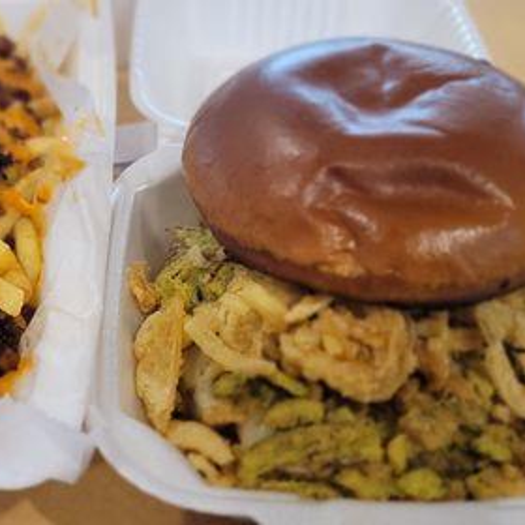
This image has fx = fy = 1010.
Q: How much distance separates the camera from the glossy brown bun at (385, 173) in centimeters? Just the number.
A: 25.9
